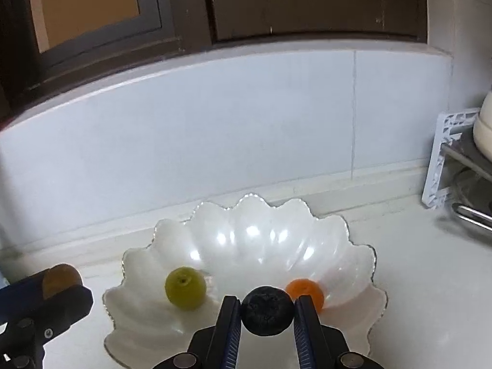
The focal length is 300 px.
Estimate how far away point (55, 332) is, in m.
0.110
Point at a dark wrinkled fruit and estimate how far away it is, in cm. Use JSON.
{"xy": [266, 309], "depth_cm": 11.6}
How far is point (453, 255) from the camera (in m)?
0.367
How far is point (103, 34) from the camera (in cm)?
35.3
